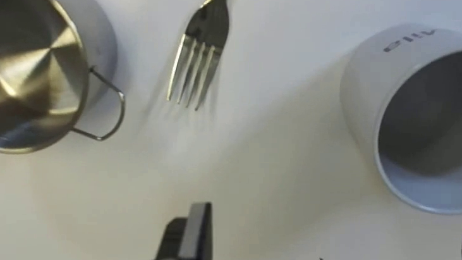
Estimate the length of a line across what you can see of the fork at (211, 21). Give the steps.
True span ≈ 2.3 cm
Edge pixels: (193, 15), (229, 27)
Span in the image = √((229 - 193)² + (27 - 15)²) = 38 px
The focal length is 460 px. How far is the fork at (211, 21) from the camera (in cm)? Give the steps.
Depth = focal length × true span / span in the image = 460 × 2.3 / 38 = 27.8 cm
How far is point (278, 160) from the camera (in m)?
0.322
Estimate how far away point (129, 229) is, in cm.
35.0
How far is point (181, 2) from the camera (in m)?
0.288
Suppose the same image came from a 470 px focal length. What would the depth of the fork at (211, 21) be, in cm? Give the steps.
Depth = focal length × true span / span in the image = 470 × 2.3 / 38 = 28.4 cm
